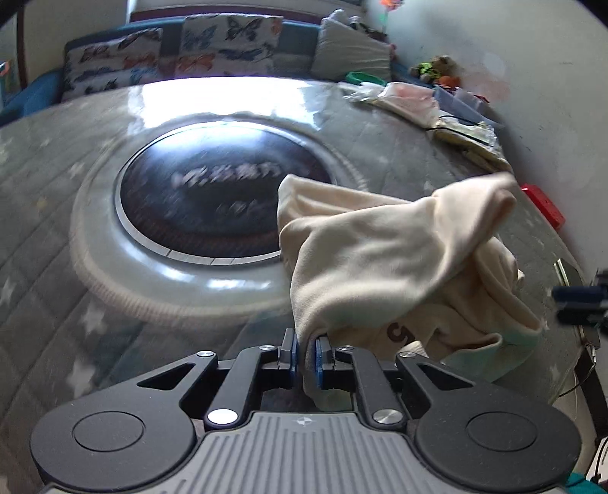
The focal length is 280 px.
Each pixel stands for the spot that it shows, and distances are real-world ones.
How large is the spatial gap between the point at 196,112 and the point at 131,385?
1.247 ft

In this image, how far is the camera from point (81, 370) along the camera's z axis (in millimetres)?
128

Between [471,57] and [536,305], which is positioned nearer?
[536,305]

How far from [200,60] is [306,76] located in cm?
69.2

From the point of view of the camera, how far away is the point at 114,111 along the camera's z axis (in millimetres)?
312

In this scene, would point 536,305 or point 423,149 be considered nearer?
point 536,305

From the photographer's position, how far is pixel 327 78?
61.40 inches

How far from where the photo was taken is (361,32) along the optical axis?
1.487 m

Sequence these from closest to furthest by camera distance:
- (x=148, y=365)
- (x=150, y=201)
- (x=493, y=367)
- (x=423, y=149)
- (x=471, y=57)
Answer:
(x=148, y=365) < (x=493, y=367) < (x=150, y=201) < (x=423, y=149) < (x=471, y=57)

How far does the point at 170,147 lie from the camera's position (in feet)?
0.900

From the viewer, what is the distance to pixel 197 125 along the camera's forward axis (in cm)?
31.3

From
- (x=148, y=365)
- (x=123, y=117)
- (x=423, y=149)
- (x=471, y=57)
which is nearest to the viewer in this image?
(x=148, y=365)

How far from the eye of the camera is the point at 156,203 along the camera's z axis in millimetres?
222

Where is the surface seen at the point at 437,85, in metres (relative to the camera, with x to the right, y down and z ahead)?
(0.831, -1.142, 1.360)

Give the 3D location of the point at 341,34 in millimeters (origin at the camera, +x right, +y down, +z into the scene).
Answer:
(247, -1560, 1407)

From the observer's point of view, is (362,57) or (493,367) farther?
(362,57)

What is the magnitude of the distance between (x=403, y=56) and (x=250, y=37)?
1281mm

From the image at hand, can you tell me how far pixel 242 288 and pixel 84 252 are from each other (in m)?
0.136

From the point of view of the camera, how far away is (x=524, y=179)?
124.8cm

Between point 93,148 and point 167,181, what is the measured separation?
143mm

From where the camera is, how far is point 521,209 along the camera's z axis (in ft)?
1.336

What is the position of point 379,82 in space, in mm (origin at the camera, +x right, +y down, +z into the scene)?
(469, -1167, 1468)

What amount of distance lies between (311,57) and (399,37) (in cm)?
90.5
